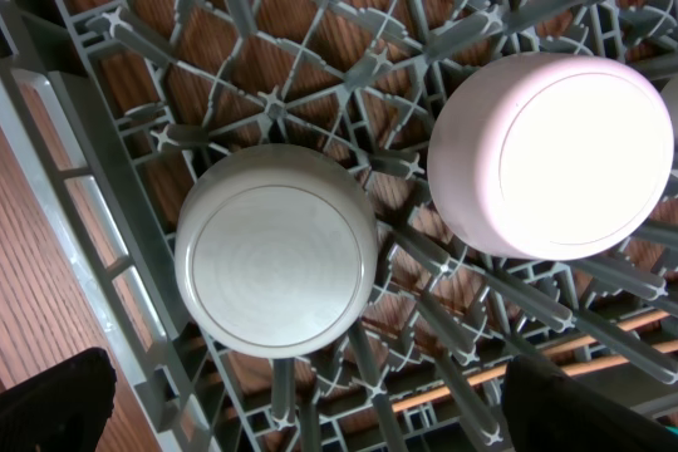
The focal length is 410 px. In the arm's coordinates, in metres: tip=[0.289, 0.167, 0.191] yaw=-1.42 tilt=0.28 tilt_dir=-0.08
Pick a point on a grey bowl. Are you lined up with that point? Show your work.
Grey bowl: pixel (274, 250)
Where the gripper would land: (294, 259)
Error right in the image ~ -0.009 m
Error up in the image ~ 0.004 m
Image right, in the arm's axes = (cos(yaw), sin(yaw)) = (cos(-1.42), sin(-1.42)) = (0.150, -0.989)
Image up, in the arm's axes = (-sin(yaw), cos(yaw)) = (0.989, 0.150)
Move = error right * image right + error up * image up = -0.009 * (0.150, -0.989) + 0.004 * (0.989, 0.150) = (0.003, 0.010) m
New position = tip + move = (0.289, 0.167) + (0.003, 0.010) = (0.292, 0.177) m
Distance to move = sqrt(0.003**2 + 0.010**2) = 0.010 m
Lined up (within 0.02 m)? 0.010 < 0.02, so yes
